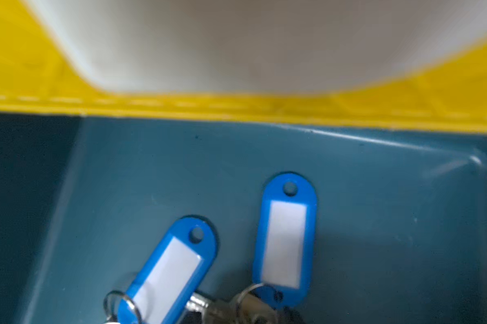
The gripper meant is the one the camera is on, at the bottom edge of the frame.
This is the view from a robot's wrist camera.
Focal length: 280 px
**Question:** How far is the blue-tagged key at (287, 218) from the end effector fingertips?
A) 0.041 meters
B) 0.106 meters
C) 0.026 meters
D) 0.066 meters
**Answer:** A) 0.041 meters

